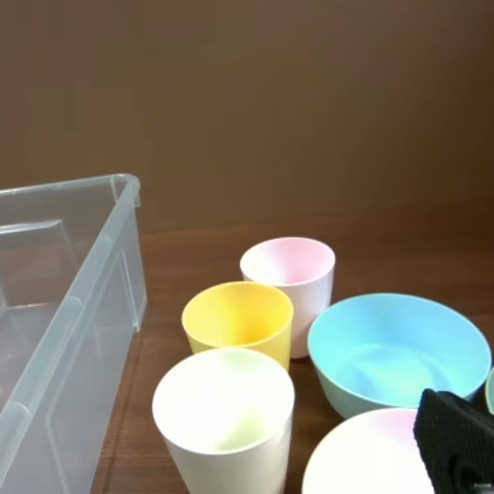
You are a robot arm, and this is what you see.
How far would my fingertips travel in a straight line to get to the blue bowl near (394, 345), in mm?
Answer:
310 millimeters from the fingertips.
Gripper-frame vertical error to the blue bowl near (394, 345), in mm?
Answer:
It's 154 millimeters down in the gripper's frame.
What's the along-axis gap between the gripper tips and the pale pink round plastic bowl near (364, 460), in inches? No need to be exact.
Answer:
Estimated 4 inches.
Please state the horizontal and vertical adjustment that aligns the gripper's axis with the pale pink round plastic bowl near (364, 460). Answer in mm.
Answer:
You'd move 86 millimeters right and 150 millimeters down.
